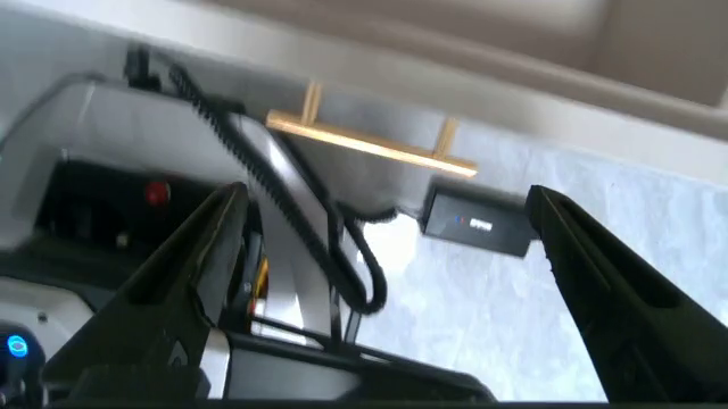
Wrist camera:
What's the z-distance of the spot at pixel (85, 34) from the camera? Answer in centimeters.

Around 66.3 cm.

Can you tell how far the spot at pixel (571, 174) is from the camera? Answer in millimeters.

Around 700 mm.

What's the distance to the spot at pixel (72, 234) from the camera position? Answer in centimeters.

Around 47.8 cm.

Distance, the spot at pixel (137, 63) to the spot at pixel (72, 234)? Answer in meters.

Around 0.237 m.

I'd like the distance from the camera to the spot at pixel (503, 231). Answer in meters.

Around 0.722 m.

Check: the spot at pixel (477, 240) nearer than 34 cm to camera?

No.

